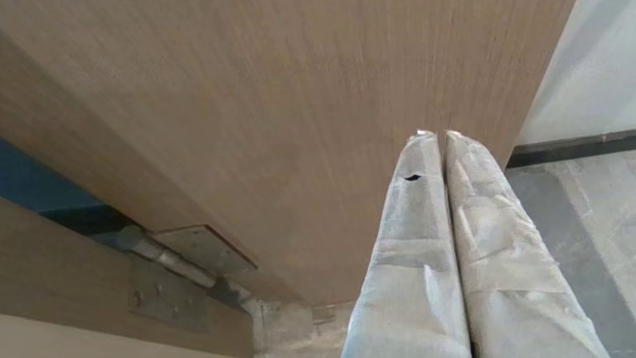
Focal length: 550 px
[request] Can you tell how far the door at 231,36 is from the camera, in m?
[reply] 0.186 m
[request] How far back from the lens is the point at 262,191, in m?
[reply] 0.331 m
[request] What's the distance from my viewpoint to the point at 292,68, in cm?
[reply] 20.6 cm
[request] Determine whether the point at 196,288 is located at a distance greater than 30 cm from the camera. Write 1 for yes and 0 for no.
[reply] 1
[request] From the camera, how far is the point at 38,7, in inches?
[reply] 6.7 in
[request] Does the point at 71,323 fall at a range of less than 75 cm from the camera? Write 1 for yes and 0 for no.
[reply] 1
